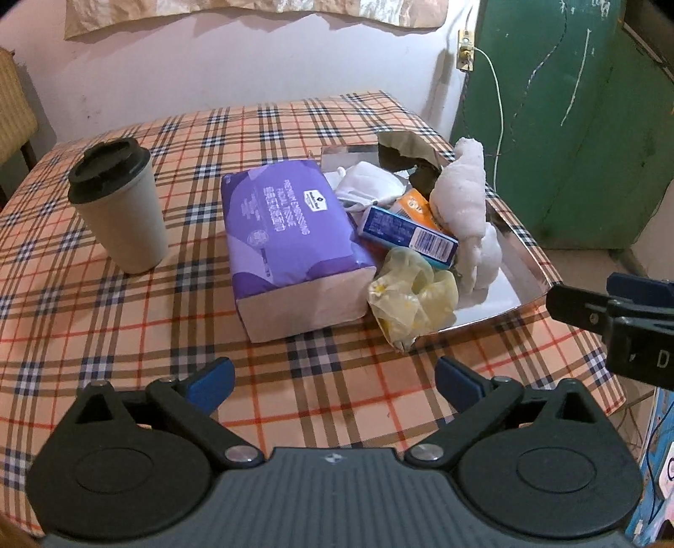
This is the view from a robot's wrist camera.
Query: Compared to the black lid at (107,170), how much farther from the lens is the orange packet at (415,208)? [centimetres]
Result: That's about 9.5 centimeters.
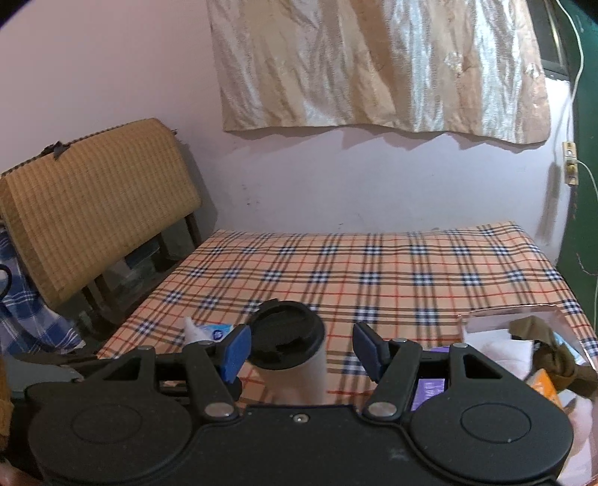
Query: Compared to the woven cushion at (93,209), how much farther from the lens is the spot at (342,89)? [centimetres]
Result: That's about 13.0 centimeters.
